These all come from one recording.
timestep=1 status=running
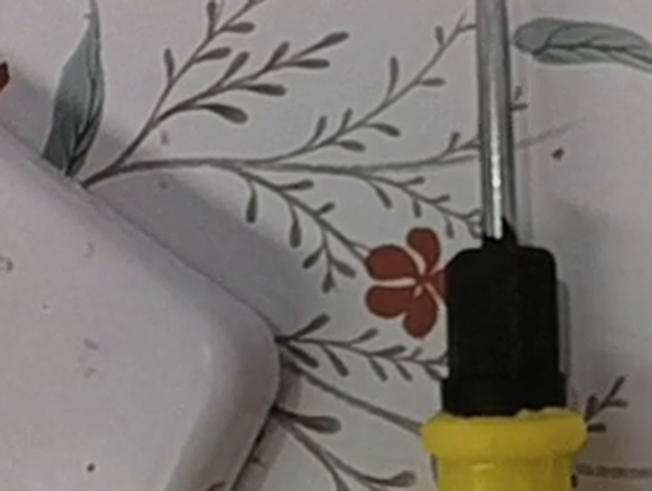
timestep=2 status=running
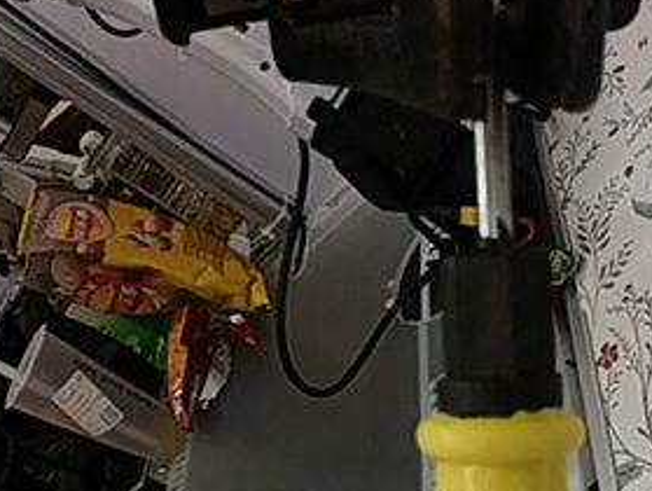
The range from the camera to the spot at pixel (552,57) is 7.4 cm.
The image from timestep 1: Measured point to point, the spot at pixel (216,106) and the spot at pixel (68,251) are 3.2 cm apart.
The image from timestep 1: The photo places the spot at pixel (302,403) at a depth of 10.7 cm.
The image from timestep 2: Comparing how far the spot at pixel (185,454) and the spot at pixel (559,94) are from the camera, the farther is the spot at pixel (185,454).
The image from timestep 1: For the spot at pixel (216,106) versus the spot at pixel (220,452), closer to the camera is the spot at pixel (220,452).
